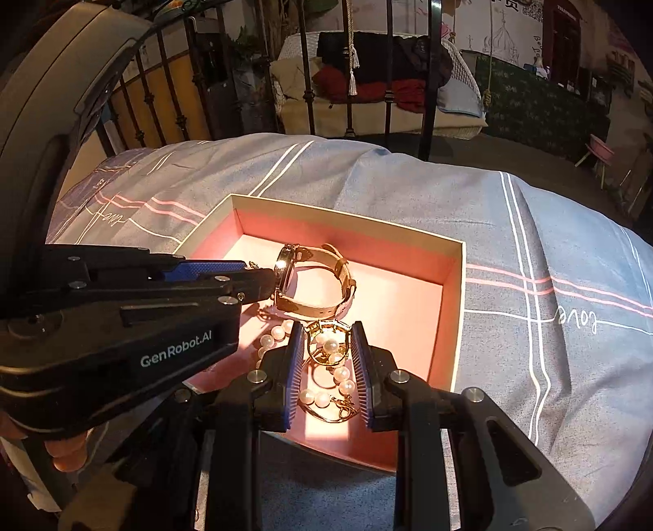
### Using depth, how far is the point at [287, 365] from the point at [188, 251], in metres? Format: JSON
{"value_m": 0.140}

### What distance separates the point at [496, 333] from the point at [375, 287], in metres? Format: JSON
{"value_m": 0.105}

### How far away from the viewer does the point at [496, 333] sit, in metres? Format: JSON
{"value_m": 0.154}

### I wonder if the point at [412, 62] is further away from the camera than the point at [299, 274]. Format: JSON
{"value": true}

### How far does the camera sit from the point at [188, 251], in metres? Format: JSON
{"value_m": 0.177}

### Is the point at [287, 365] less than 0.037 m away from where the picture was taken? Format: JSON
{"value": false}

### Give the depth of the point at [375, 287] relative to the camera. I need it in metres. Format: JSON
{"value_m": 0.192}

